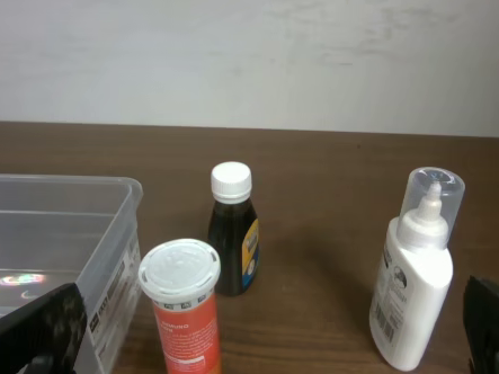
Rotate the picture so its left edge becomes the top. Is the white cap at (x=231, y=178) now above or below the white bottle at (x=416, y=265)?
Above
If a robot correctly reported which side of the white bottle at (x=416, y=265) the white cap at (x=231, y=178) is on, what did it report, left or right?
Left
If the image were rotated 180 degrees, which side would the container at (x=12, y=234) be on, left or right?
Right
Which way should the gripper drift, left or right, to steer clear of the container at (x=12, y=234)?
Right
